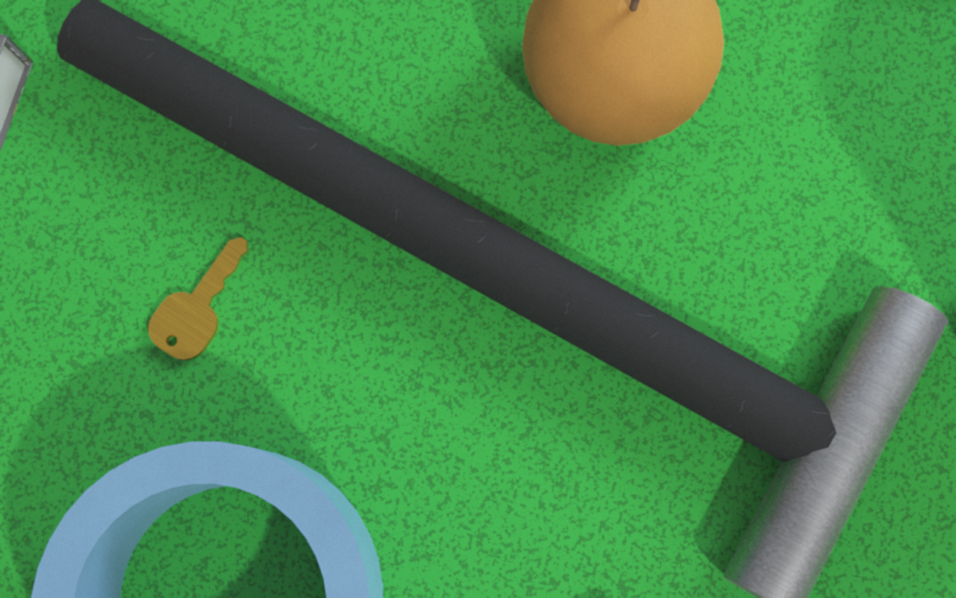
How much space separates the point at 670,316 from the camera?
40.2cm

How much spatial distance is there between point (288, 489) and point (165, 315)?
0.297ft

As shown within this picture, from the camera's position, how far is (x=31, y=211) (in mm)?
428

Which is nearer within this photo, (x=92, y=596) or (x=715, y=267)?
(x=92, y=596)

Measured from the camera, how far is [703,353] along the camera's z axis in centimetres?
39.4

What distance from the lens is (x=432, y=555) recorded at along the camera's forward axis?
40.8 cm

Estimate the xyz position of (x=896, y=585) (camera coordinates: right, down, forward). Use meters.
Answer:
(0.141, 0.096, 0.405)

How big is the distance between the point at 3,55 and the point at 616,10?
0.213m

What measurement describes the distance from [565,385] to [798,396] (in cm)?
7.8

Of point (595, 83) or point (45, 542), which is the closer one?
point (595, 83)

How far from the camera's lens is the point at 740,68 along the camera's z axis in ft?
1.430

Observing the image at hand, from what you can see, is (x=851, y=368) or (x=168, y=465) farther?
(x=851, y=368)

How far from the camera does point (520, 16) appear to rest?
44.0cm

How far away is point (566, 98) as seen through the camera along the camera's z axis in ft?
1.274

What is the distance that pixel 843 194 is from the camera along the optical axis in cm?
42.8

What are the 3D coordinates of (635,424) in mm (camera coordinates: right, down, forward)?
(54, 43, 415)

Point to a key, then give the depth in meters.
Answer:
(195,309), 0.419 meters

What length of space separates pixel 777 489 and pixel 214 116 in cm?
22.5
